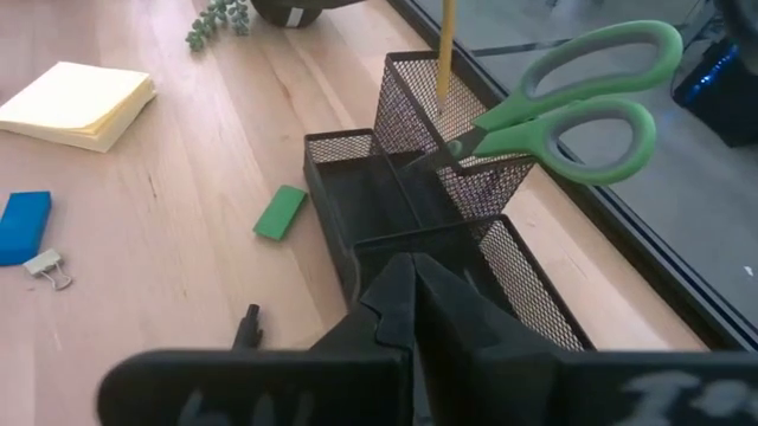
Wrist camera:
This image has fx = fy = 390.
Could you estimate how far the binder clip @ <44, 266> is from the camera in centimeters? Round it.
Approximately 22 cm.
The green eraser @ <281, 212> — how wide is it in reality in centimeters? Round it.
2 cm, roughly.
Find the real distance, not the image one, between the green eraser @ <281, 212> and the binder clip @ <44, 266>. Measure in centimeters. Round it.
Just about 14 cm.
